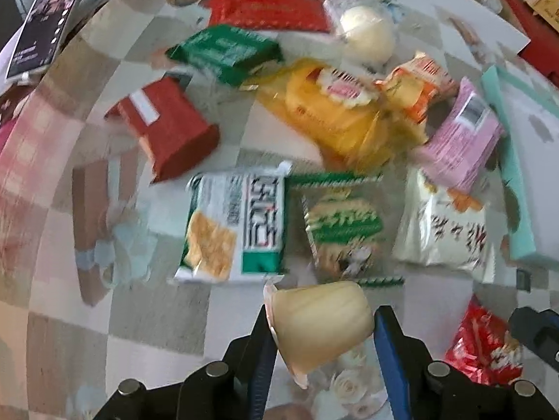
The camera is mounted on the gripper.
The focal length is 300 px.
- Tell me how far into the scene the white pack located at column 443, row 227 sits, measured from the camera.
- around 19.3 cm
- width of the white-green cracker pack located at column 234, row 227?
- around 5.2 cm
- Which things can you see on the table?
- I can see several small snack packets in red, green, yellow, orange, pink and white, cream-coloured cups, a phone and a checked, floral tablecloth.
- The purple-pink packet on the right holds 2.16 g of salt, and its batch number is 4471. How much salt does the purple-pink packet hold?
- The purple-pink packet holds 2.16 g of salt.
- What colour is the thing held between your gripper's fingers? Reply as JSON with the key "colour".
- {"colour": "cream"}
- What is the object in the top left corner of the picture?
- It looks like a mobile phone, partly cut off by the edge of the picture.
